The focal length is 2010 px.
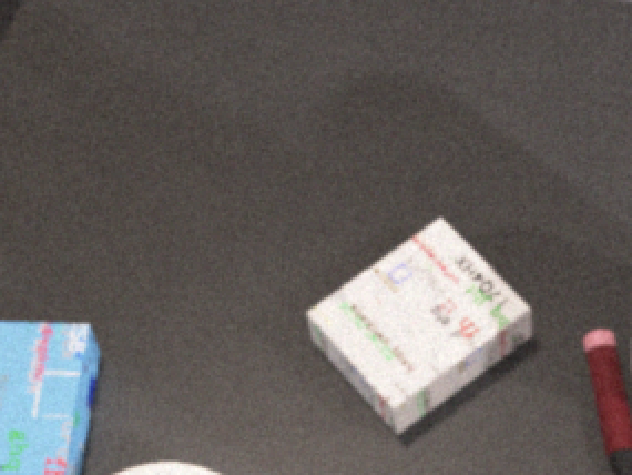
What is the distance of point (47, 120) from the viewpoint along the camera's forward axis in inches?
45.37

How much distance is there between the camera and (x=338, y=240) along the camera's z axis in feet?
3.57

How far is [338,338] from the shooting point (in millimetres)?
1022

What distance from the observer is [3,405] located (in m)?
1.02

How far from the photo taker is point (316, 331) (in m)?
1.04

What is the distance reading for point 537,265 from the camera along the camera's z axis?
1068 mm
